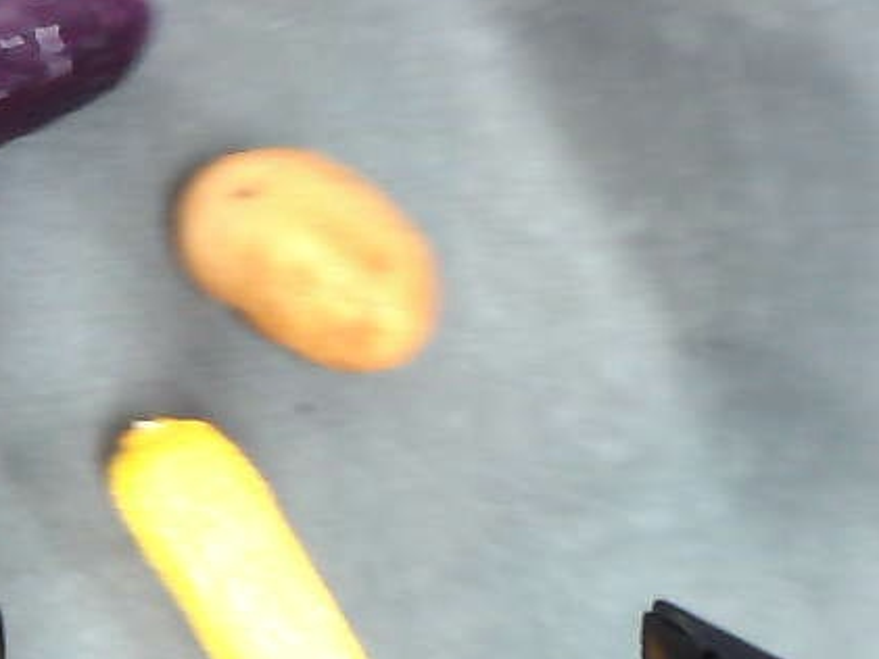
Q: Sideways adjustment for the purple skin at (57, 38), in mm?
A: Left by 86 mm
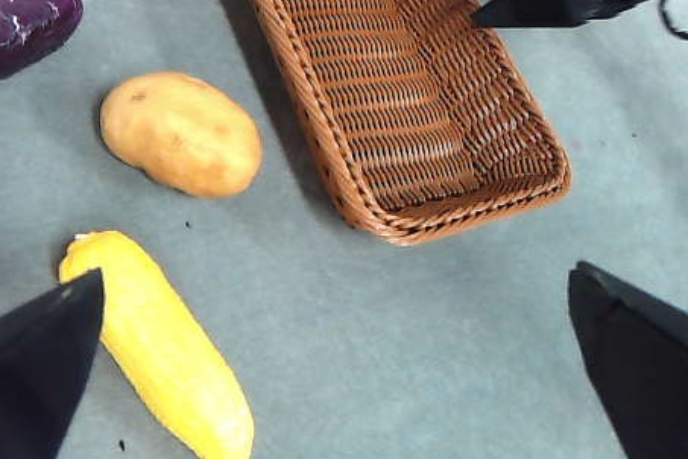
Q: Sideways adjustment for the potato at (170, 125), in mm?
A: Left by 92 mm
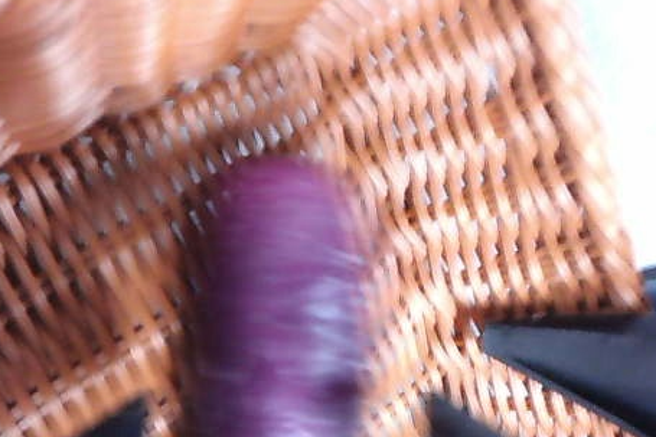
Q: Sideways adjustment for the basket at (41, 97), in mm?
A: Left by 57 mm
